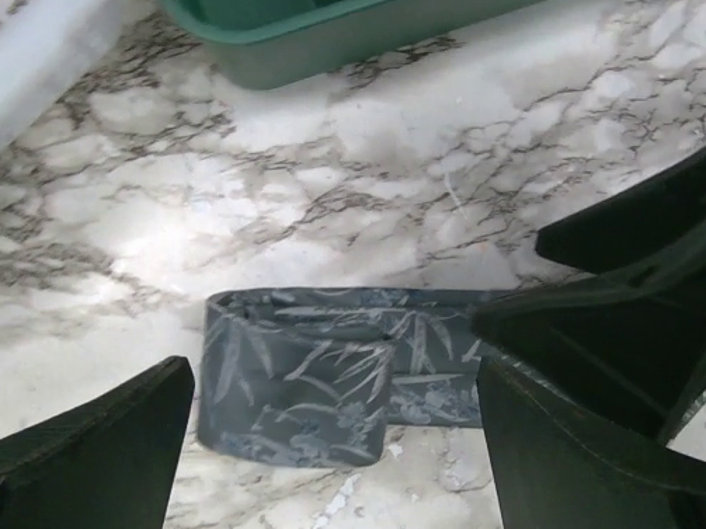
Laying a cloth over one half of the frame, right or left, which half leaves the part of the white basket seen at column 4, row 30 uncovered?
Right
If a curtain were drawn across the photo starting from the right edge, would the white basket seen at column 4, row 30 be hidden before the centre is?
No
